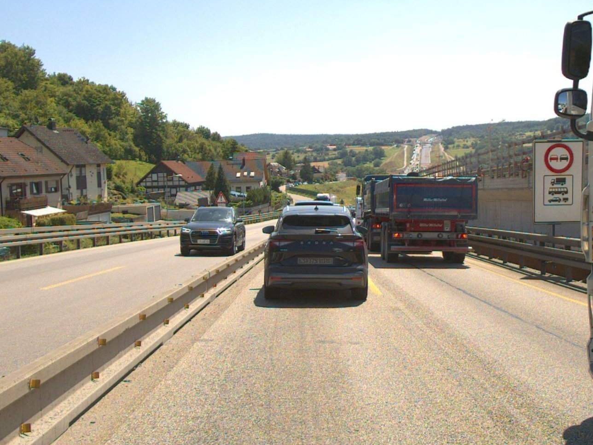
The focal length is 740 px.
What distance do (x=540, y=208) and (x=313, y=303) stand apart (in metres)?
8.62

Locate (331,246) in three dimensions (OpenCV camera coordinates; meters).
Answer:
(0.57, 0.37, 12.04)

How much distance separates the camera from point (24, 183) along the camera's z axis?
75274 millimetres

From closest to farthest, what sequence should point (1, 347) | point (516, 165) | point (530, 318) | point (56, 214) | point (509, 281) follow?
point (1, 347), point (530, 318), point (509, 281), point (516, 165), point (56, 214)

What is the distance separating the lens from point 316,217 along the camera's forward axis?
12317 mm

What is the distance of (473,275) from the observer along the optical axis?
1780 centimetres

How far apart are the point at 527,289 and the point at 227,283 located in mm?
5973

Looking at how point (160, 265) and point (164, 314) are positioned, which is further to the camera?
point (160, 265)

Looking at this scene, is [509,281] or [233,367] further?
[509,281]

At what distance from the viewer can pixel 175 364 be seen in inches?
298

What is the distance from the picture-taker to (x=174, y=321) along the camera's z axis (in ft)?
31.3

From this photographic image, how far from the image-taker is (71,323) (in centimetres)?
1033

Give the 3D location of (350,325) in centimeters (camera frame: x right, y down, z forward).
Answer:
(74, 134, 1012)

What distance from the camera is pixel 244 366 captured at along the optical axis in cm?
736

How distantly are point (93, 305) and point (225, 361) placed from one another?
17.5 ft

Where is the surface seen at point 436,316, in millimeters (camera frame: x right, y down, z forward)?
(2049, 1314, 10869)

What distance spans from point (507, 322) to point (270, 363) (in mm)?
4346

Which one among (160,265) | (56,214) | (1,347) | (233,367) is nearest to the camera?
(233,367)

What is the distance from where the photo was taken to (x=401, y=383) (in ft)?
22.0

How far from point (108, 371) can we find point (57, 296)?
24.7 ft

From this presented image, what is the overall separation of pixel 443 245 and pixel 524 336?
13464 millimetres

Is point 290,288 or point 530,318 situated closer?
point 530,318

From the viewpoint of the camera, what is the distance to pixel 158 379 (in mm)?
6913
